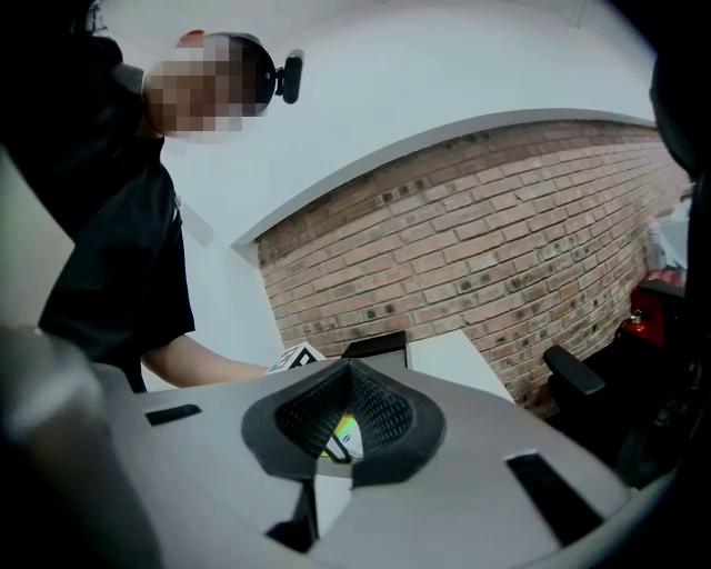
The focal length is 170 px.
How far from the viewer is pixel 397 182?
0.595 m

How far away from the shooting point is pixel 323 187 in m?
0.593

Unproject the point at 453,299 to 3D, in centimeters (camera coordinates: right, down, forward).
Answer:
(35.8, 7.1, 54.9)

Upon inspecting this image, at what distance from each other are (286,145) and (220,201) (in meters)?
0.482

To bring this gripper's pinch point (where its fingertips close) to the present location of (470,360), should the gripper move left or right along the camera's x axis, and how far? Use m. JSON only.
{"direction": "right", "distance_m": 0.300}

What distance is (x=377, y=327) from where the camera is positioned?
0.646 metres

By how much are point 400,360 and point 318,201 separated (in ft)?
2.288

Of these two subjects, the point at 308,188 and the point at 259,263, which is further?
the point at 259,263

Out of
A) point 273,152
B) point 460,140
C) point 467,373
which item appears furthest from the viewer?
point 273,152

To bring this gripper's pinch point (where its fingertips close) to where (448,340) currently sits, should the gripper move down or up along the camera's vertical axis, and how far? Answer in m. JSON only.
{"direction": "down", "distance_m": 0.153}

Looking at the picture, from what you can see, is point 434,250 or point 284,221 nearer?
point 434,250

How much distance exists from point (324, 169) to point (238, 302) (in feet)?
2.258

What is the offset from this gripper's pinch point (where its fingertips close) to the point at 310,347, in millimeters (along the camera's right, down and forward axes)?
(-62, 54, 144)

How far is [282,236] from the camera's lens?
782mm

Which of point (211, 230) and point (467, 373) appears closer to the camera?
point (467, 373)

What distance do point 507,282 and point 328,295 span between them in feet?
2.307

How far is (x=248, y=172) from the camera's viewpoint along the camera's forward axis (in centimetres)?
65.0

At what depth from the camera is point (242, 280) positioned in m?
0.748

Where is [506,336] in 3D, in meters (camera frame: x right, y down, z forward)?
(0.567, 0.211, 0.482)

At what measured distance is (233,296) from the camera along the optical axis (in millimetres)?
681

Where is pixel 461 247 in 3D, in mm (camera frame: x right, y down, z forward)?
(383, -116, 533)

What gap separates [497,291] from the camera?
495 mm

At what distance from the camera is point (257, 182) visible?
634 millimetres

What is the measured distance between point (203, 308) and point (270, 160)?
0.739 metres

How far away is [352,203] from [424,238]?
12.63 inches

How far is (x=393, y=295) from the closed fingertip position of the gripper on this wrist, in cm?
53.8

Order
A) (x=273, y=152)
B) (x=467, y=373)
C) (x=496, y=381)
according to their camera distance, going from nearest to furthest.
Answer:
(x=496, y=381) < (x=467, y=373) < (x=273, y=152)
